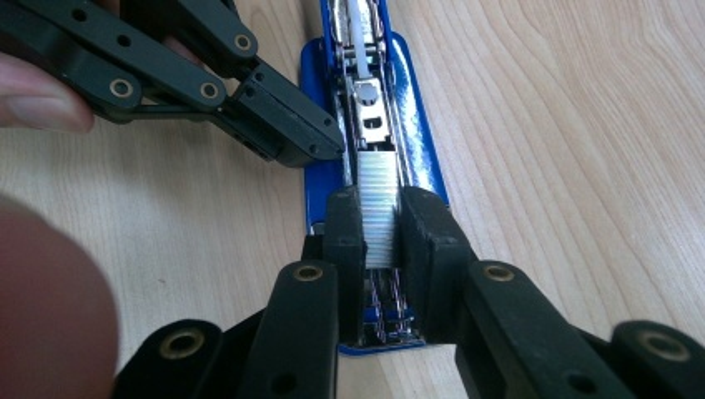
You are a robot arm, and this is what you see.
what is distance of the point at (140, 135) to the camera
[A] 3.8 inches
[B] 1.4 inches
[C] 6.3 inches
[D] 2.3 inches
C

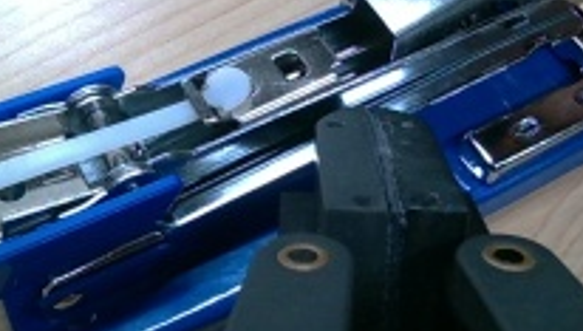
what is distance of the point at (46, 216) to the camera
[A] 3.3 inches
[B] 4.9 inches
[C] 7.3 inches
A

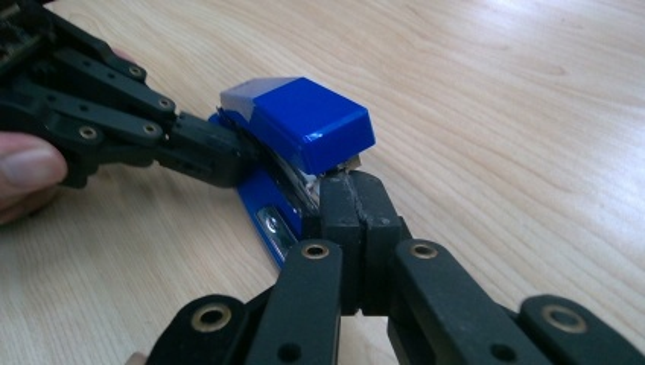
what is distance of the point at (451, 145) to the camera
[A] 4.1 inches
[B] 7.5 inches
B

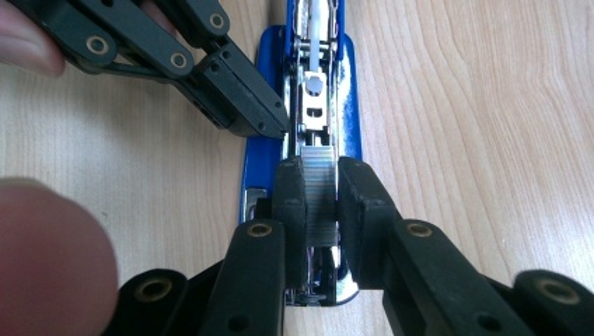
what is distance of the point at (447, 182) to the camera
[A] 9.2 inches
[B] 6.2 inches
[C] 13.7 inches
B

